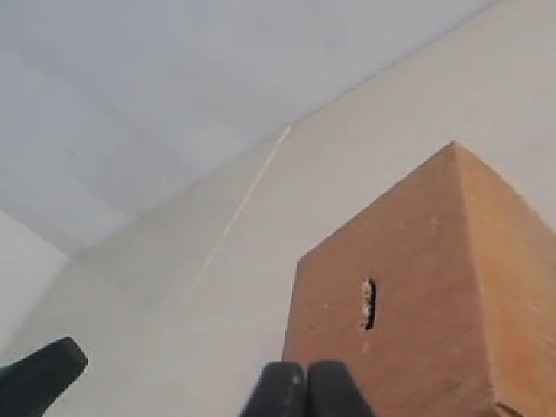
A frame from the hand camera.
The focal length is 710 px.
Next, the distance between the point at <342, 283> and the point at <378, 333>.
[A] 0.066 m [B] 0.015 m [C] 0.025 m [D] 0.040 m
[A]
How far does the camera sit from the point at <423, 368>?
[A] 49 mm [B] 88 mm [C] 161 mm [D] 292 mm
[D]
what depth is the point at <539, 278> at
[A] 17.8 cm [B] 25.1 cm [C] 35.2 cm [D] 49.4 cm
[C]
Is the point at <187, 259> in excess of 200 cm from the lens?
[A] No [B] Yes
[A]
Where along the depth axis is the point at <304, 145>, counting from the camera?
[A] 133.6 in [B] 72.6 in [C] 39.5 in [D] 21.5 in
[C]
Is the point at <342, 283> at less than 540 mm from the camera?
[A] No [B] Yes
[B]
